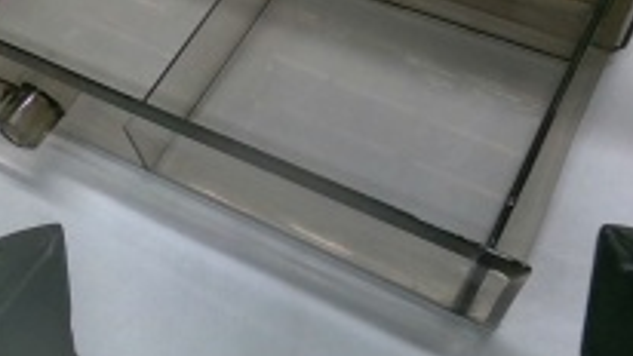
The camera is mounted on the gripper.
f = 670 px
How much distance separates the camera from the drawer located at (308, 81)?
15.7 centimetres
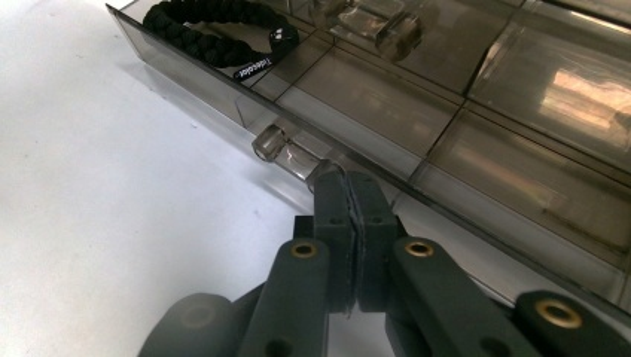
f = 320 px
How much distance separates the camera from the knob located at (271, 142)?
10.3 centimetres
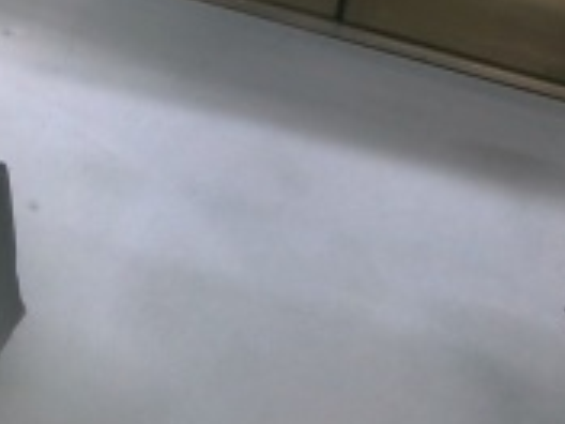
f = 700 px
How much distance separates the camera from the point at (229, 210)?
13.0 centimetres
